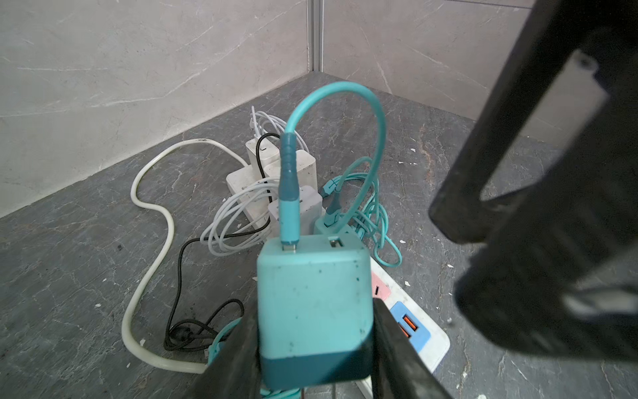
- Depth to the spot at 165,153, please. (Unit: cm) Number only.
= 40
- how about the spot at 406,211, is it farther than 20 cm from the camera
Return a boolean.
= True
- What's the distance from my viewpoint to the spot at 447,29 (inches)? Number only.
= 19
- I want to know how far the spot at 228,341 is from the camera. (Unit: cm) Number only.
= 7
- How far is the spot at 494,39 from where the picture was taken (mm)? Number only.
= 440
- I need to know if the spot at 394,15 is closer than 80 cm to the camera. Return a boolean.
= True
